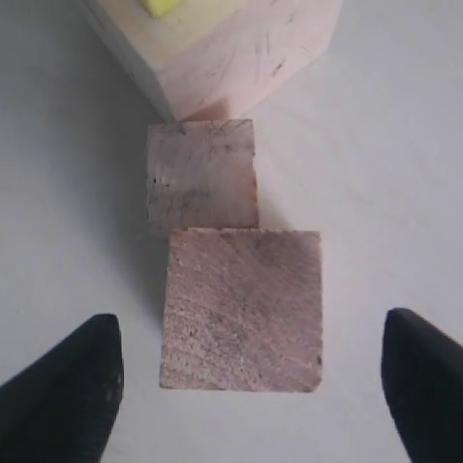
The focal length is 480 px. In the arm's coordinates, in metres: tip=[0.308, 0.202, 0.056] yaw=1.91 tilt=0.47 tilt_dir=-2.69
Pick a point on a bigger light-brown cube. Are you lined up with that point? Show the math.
Bigger light-brown cube: at (243, 310)
Going straight down, the gripper lands at: (254, 334)
Offset right in the picture: about -0.004 m
Offset up in the picture: about 0.008 m
Picture right, in the arm's axes = (cos(yaw), sin(yaw)) = (cos(1.91), sin(1.91)) = (-0.333, 0.943)
Picture up, in the arm's axes = (-sin(yaw), cos(yaw)) = (-0.943, -0.333)
Move = offset right * picture right + offset up * picture up = -0.004 * (-0.333, 0.943) + 0.008 * (-0.943, -0.333) = (-0.006, -0.006) m
Goal = tip + move = (0.308, 0.202) + (-0.006, -0.006) = (0.302, 0.196) m
Length of the move = sqrt((-0.006)^2 + (-0.006)^2) = 0.008 m
Lined up (within 0.02 m)? 0.008 < 0.02, so yes
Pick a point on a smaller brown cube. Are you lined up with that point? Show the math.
Smaller brown cube: at (201, 174)
Going straight down, the gripper lands at: (254, 334)
Offset right in the picture: about -0.020 m
Offset up in the picture: about 0.053 m
Picture right, in the arm's axes = (cos(yaw), sin(yaw)) = (cos(1.91), sin(1.91)) = (-0.333, 0.943)
Picture up, in the arm's axes = (-sin(yaw), cos(yaw)) = (-0.943, -0.333)
Move = offset right * picture right + offset up * picture up = -0.020 * (-0.333, 0.943) + 0.053 * (-0.943, -0.333) = (-0.043, -0.037) m
Goal = tip + move = (0.308, 0.202) + (-0.043, -0.037) = (0.265, 0.165) m
Length of the move = sqrt((-0.043)^2 + (-0.037)^2) = 0.057 m
Lined up (within 0.02 m)? 0.057 >= 0.02, so no
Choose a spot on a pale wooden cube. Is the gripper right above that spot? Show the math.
Pale wooden cube: at (239, 49)
Going straight down, the gripper lands at: (254, 334)
Offset right in the picture: about -0.006 m
Offset up in the picture: about 0.090 m
Picture right, in the arm's axes = (cos(yaw), sin(yaw)) = (cos(1.91), sin(1.91)) = (-0.333, 0.943)
Picture up, in the arm's axes = (-sin(yaw), cos(yaw)) = (-0.943, -0.333)
Move = offset right * picture right + offset up * picture up = -0.006 * (-0.333, 0.943) + 0.090 * (-0.943, -0.333) = (-0.083, -0.036) m
Goal = tip + move = (0.308, 0.202) + (-0.083, -0.036) = (0.225, 0.166) m
Length of the move = sqrt((-0.083)^2 + (-0.036)^2) = 0.090 m
Lined up (within 0.02 m)? 0.090 >= 0.02, so no
